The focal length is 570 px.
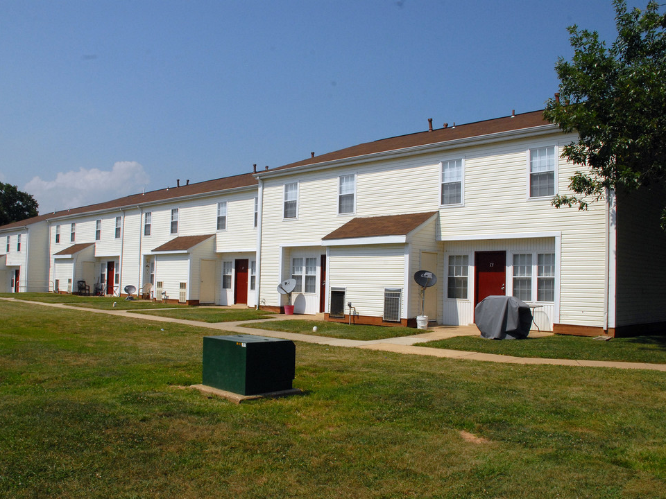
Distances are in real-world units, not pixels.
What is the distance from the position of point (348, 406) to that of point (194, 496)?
3077mm

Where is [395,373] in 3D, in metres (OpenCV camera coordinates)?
(1.02, 2.04, 9.37)

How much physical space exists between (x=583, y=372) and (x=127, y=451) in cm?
762

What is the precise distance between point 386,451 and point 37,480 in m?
2.98

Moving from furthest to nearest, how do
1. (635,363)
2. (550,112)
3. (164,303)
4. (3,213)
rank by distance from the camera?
(3,213) → (164,303) → (550,112) → (635,363)

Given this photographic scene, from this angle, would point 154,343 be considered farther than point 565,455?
Yes

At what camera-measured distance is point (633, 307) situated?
15.8 m

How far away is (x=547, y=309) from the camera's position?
15.8m

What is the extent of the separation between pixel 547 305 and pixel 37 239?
40.7m

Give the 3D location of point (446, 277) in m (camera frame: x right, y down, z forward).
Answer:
(3.60, 0.89, 18.10)

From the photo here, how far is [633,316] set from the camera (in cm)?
1575

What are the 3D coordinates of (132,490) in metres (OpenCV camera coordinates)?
(-1.53, 1.83, 4.29)

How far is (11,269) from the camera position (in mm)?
48097

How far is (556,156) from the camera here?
1562cm

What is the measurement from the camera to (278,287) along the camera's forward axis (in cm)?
2239

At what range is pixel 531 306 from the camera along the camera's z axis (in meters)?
15.7

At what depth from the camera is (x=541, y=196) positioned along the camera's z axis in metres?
15.8

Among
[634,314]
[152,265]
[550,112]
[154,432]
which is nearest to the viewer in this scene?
[154,432]

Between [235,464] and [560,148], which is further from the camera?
[560,148]

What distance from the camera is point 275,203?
2332cm

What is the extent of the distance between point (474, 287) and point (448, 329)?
158 centimetres

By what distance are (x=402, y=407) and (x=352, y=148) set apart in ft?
58.3

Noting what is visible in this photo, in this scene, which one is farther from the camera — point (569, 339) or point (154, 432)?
point (569, 339)
